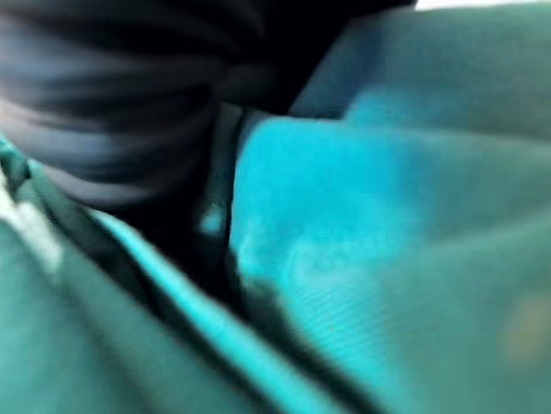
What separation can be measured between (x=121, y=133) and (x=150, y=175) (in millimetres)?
12

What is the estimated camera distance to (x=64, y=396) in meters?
0.043

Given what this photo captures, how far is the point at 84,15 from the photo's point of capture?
0.129ft

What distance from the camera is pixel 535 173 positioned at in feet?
0.146

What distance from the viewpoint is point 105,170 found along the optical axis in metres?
0.060

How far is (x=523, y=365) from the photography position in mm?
39

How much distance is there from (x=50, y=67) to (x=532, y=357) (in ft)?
0.283

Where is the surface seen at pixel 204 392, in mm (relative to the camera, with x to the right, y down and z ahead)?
(-11, 33, 53)

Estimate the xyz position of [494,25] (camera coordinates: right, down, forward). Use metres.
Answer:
(0.048, -0.040, 0.055)

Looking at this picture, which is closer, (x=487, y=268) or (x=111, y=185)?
(x=487, y=268)

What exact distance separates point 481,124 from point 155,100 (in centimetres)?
6.6

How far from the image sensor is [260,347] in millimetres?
50

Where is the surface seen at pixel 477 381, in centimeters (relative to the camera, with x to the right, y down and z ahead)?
(3.6, 2.7, 4.5)

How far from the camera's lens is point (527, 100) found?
52mm

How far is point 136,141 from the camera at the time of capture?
0.188 feet

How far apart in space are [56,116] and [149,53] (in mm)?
22

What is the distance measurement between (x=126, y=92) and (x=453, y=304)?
6.7 centimetres

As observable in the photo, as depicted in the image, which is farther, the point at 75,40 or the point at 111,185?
the point at 111,185

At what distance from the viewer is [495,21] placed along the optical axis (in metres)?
0.055
